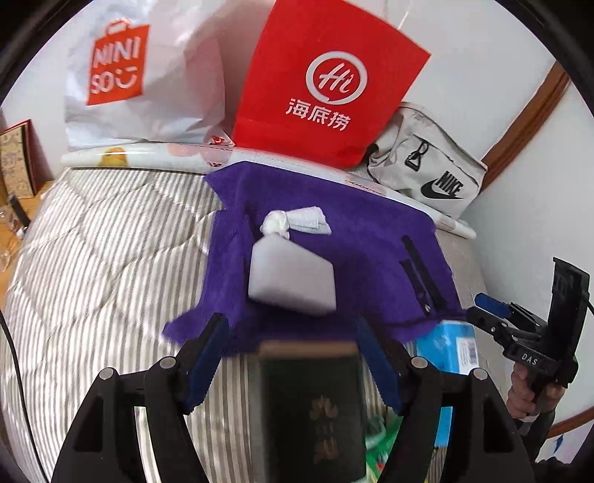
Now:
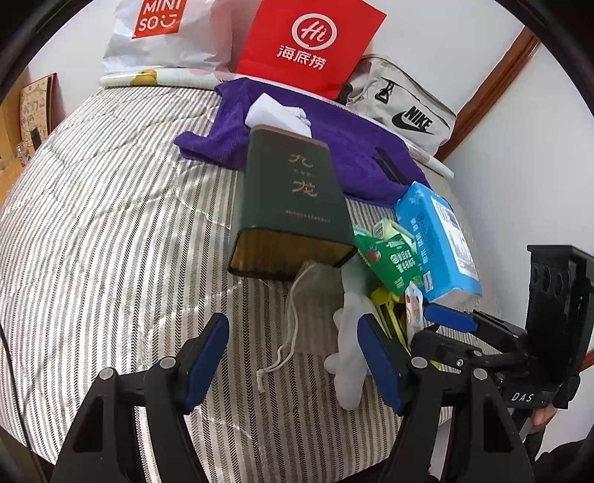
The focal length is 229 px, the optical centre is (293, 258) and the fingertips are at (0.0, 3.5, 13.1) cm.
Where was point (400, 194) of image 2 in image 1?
[425, 331]
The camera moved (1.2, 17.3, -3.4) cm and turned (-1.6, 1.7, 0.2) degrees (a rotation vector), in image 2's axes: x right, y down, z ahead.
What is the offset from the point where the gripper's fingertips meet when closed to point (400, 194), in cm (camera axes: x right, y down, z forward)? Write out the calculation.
In image 1: (425, 331)
Lens distortion: too large to triangulate
Depth by eye ≈ 28.1 cm
Right of the camera ≈ 14.6 cm
Down from the camera ≈ -8.7 cm
Offset = (right, down, depth) - fingertips = (14.6, -8.7, 28.1) - (0.0, 3.5, 13.1) = (14.6, -12.2, 15.0) cm
Between the fingers? no
